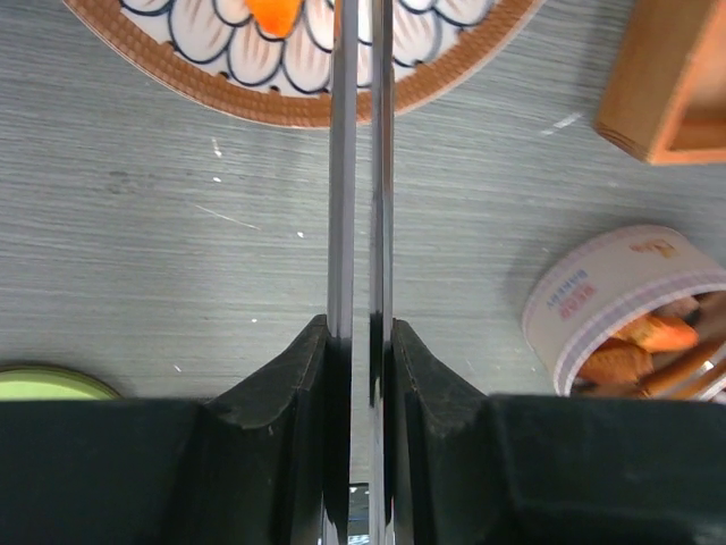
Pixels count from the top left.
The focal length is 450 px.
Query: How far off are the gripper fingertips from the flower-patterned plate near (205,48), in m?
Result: approx. 0.125 m
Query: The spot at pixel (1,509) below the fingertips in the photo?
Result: yes
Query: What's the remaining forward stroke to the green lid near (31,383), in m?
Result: approx. 0.040 m
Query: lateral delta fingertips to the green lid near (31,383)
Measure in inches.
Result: left 8.1 in
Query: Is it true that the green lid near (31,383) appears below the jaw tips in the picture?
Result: yes
